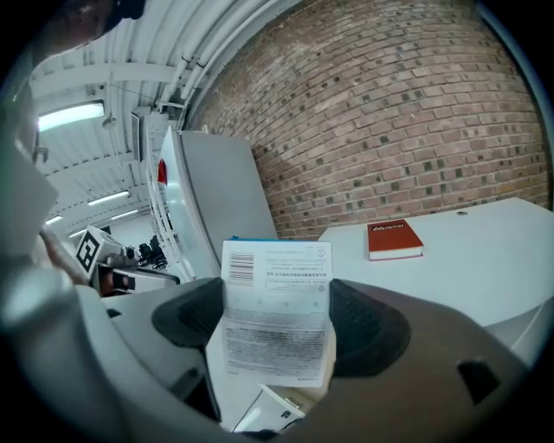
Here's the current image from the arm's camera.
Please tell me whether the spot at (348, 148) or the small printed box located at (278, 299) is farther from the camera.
spot at (348, 148)
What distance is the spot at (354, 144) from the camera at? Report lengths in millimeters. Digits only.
575
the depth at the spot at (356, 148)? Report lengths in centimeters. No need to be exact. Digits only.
58
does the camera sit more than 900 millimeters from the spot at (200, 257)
no
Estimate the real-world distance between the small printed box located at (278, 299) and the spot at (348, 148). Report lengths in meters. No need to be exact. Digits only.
0.79
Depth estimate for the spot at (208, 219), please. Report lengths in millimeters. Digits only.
618
